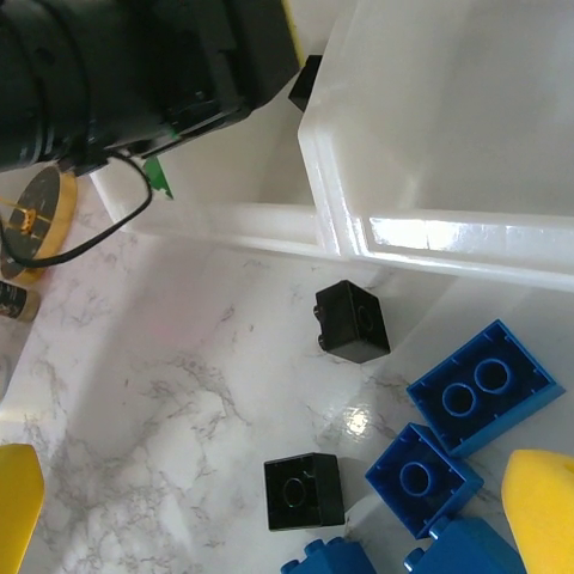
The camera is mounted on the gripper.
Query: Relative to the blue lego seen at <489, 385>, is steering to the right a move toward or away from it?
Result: toward
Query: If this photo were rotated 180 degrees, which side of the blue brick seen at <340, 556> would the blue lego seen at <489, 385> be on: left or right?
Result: left
